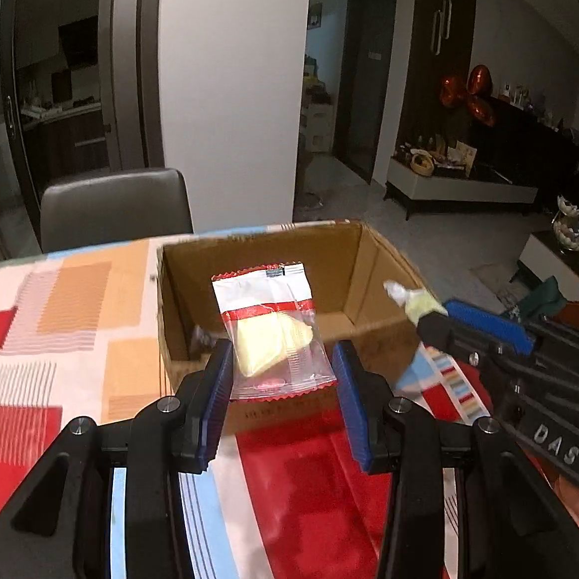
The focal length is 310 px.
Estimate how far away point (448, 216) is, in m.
2.437
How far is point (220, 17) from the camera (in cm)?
87.1
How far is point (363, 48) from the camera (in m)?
2.471
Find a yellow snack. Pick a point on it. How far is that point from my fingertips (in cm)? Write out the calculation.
Where the fingertips would meet: at (283, 350), depth ≈ 13.1 cm
Yellow snack: at (266, 339), depth ≈ 12.4 cm
Forward = object depth - fingertip depth = 12.4 - 13.1 = -0.7 cm
Right of the fingertips ≈ -0.7 cm
Down from the fingertips ≈ -0.6 cm
Total distance = √(forward² + right² + down²) = √((-0.7)² + (-0.7)² + (-0.6)²) = 1.2 cm
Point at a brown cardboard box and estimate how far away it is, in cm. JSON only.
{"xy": [346, 258], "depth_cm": 37.5}
